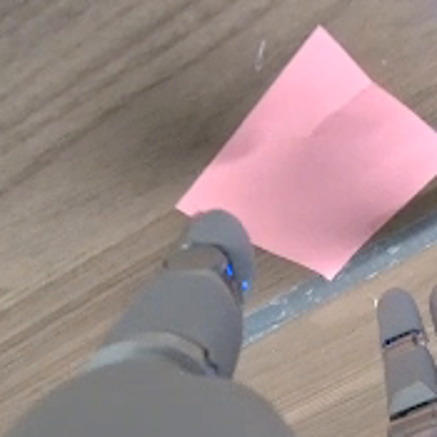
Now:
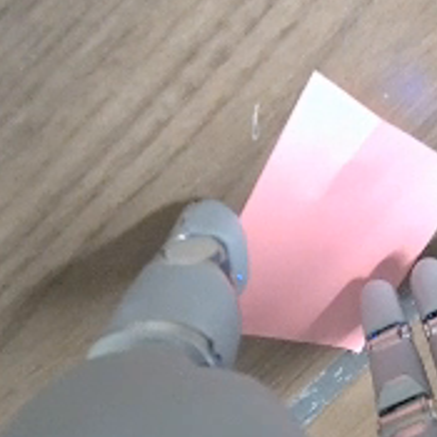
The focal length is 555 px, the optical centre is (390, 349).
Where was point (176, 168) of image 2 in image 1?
[185, 76]
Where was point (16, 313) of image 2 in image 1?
[35, 158]
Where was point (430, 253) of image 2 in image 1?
[410, 211]
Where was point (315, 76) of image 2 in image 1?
[319, 30]
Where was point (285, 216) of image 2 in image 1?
[275, 144]
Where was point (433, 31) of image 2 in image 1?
[436, 16]
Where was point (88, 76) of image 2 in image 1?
out of view
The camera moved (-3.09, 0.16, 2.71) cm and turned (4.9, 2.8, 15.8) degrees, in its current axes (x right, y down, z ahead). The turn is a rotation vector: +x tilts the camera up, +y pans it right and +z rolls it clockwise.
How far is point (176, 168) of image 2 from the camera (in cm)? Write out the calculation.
In image 1: (185, 76)
Lens distortion: small, but non-square pixels can throw off triangulation
Estimated depth ≈ 13.7 cm
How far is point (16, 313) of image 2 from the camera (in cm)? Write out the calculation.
In image 1: (35, 158)
Lens distortion: small, but non-square pixels can throw off triangulation
Estimated depth ≈ 13.6 cm
